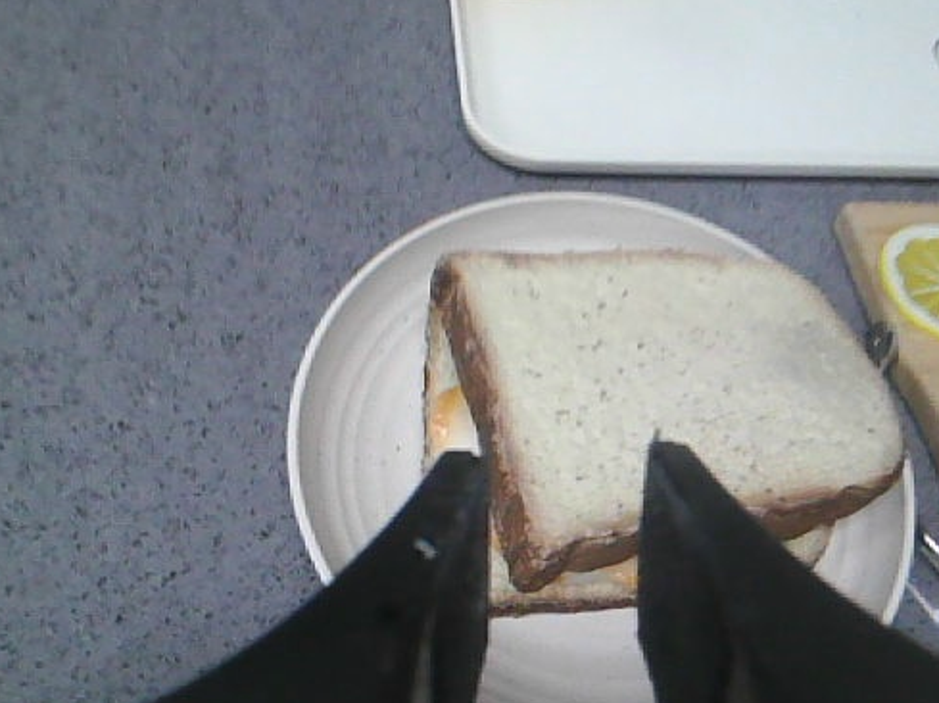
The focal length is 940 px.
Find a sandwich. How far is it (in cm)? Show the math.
Location: (567, 360)
Endpoints: (424, 433), (899, 428)
Size in the image = √((899 - 424)² + (433 - 428)²) = 475 px
Actual size ≈ 15.0 cm
Depth = focal length · actual size / size in the image = 940 · 15.0 / 475 = 29.7 cm
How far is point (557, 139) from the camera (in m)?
0.410
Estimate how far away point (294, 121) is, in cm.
39.1
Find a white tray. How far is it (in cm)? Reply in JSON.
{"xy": [780, 22], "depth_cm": 48.9}
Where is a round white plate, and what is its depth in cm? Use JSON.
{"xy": [563, 696], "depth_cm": 27.1}
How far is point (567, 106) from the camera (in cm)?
42.4
